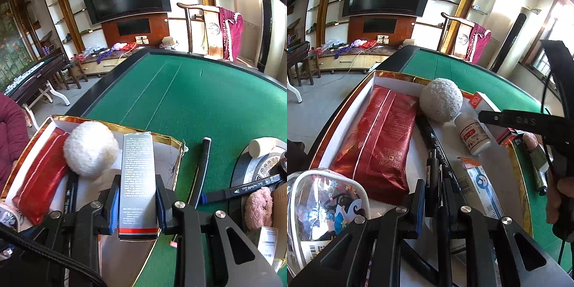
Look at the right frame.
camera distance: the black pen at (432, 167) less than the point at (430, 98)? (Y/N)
Y.
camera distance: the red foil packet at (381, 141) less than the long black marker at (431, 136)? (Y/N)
Y.
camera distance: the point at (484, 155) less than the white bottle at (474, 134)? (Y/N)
N.
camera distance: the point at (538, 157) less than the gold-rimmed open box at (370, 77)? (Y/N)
N.
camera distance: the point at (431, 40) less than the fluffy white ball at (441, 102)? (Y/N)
N.
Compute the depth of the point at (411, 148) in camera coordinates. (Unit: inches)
6.3 inches.
